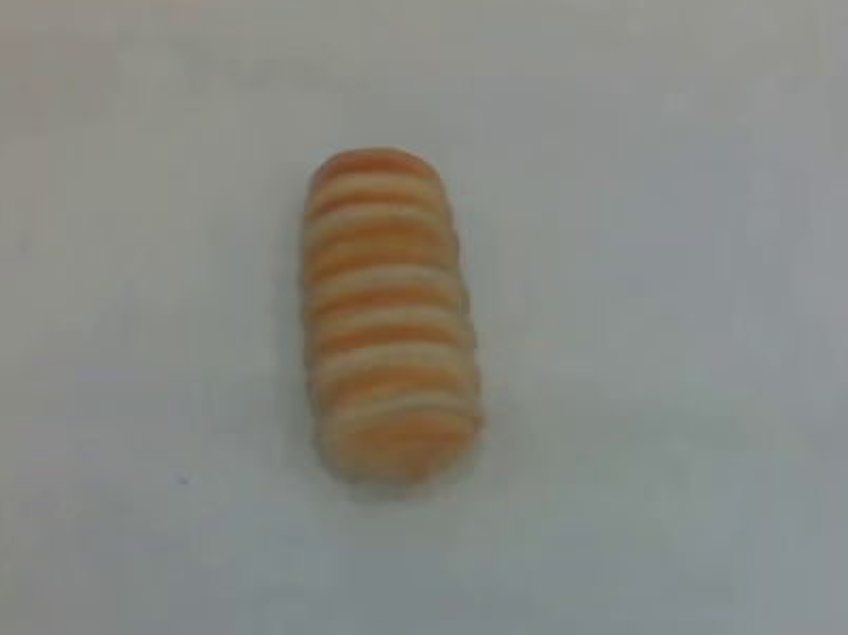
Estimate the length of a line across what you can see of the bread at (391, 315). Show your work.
Real size ≈ 6.0 cm
Edge pixels: (305, 324), (466, 309)
Apparent size = √((466 − 305)² + (324 − 309)²) = 162 px
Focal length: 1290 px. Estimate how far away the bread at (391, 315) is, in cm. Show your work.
Distance from the camera = focal length × real size / apparent size = 1290 × 6.0 / 162 = 47.8 cm
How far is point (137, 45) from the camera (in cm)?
58.1
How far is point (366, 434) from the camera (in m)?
0.45
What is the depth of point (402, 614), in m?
0.45
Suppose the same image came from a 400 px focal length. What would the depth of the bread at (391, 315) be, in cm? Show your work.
Distance from the camera = focal length × real size / apparent size = 400 × 6.0 / 162 = 14.8 cm
